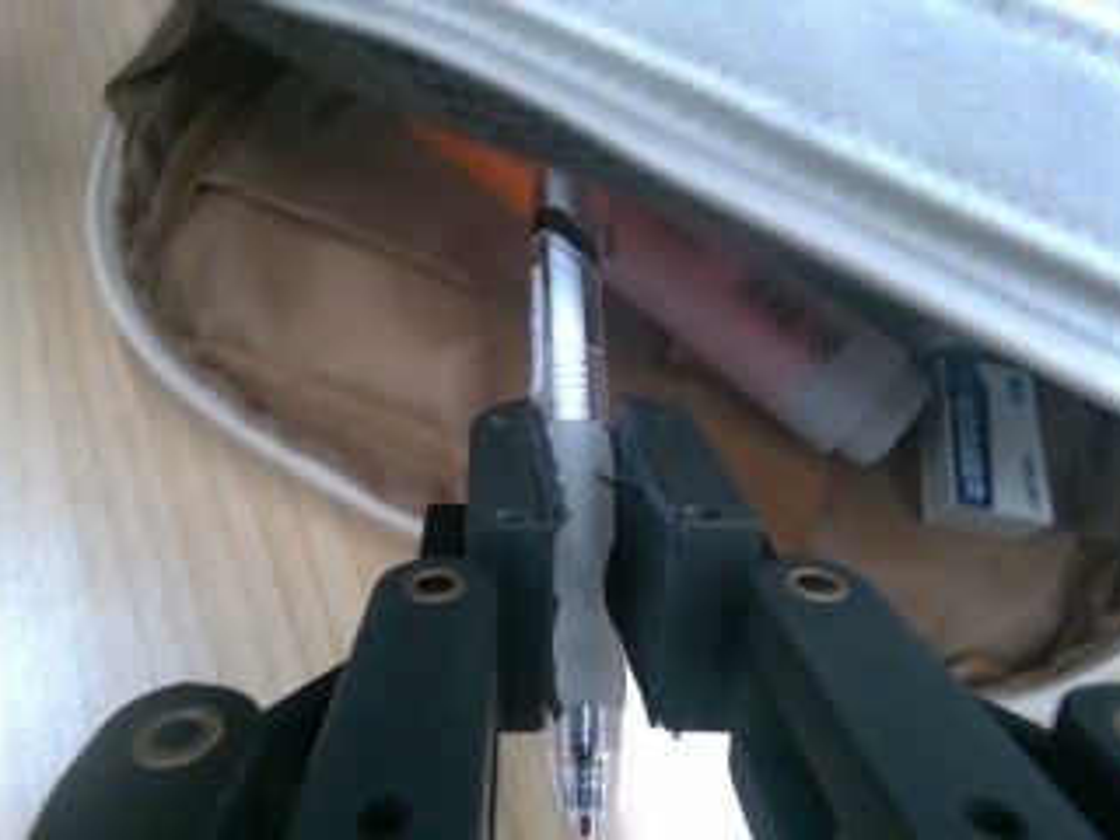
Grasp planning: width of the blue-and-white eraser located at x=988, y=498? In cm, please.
2.1 centimetres.
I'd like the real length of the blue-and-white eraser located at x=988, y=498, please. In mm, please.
32 millimetres.
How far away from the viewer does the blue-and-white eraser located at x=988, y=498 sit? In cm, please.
13.1 centimetres.
